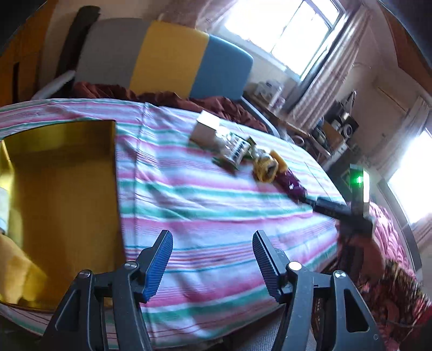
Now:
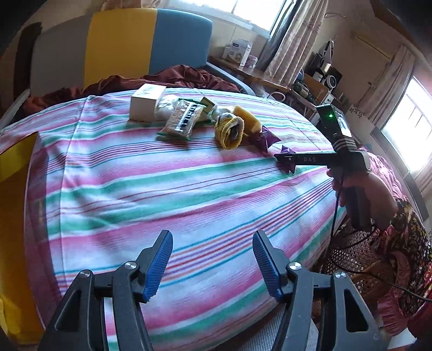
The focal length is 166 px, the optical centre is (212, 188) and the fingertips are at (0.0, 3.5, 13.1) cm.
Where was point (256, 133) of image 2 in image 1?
[282, 174]
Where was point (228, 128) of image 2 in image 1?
[267, 167]
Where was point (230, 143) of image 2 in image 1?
[265, 178]
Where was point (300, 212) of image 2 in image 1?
[308, 238]
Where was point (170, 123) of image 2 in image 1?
[224, 152]
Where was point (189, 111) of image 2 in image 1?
[239, 145]
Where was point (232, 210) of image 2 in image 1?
[265, 225]
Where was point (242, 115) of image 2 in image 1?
[275, 158]
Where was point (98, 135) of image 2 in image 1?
[163, 144]
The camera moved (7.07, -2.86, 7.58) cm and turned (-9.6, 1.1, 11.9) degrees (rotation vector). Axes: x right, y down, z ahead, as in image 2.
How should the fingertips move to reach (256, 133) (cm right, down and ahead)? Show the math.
Same point in image 1: (282, 174)
Lens distortion: too large to triangulate
Depth by eye ≈ 33.0 cm
Right of the camera ≈ 9.3 cm
Down from the camera ≈ -11.6 cm
Offset = (right, down, depth) - fingertips = (9.3, -11.6, 33.0) - (0.0, 3.5, 13.1) = (9.3, -15.1, 19.9) cm
Between the fingers? no
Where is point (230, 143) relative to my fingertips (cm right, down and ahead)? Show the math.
Same point in image 1: (265, 178)
Lens distortion: too large to triangulate
Depth by eye ≈ 28.4 cm
Right of the camera ≈ 3.3 cm
Down from the camera ≈ -7.9 cm
Offset = (right, down, depth) - fingertips = (3.3, -7.9, 28.4) - (0.0, 3.5, 13.1) = (3.3, -11.4, 15.3) cm
Between the fingers? no
